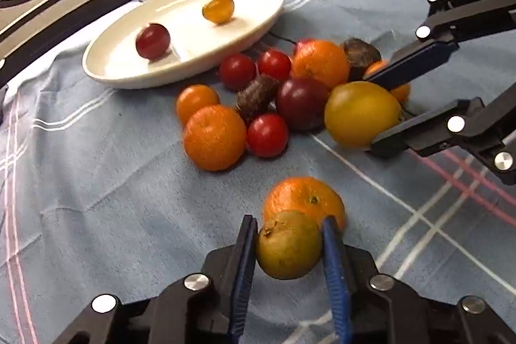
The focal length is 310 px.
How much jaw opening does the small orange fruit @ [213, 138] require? 4.2 centimeters
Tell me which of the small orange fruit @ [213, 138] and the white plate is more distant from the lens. the white plate
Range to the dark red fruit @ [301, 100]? 20.3 centimeters
